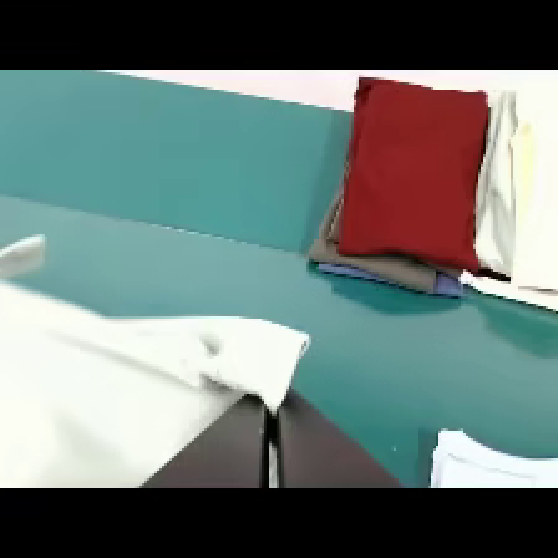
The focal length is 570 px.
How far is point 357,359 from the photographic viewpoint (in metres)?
0.666

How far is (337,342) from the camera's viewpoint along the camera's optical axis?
67.8 cm

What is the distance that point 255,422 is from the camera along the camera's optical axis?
137 millimetres

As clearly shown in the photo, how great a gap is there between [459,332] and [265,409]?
0.593m

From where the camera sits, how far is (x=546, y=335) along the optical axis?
0.679 m

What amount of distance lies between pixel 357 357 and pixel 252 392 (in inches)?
20.91

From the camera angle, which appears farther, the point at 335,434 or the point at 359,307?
the point at 359,307

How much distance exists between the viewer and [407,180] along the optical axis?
723 mm

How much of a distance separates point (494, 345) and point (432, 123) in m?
0.306

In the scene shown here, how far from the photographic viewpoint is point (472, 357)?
667 mm

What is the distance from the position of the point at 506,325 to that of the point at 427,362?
0.114 metres

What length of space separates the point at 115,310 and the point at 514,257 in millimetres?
480

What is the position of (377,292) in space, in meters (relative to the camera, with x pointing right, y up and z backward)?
(0.169, 0.022, -0.715)

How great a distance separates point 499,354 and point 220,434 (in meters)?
0.620

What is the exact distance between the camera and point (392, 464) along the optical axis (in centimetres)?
59.8

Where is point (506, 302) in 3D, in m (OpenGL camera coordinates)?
(0.325, 0.009, -0.702)

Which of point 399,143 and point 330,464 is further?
point 399,143

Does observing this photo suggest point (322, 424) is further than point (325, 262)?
No

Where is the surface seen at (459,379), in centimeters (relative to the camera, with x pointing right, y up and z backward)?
(24.8, -8.0, -65.3)

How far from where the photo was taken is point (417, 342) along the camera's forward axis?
0.677 metres

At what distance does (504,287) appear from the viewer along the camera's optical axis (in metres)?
0.707
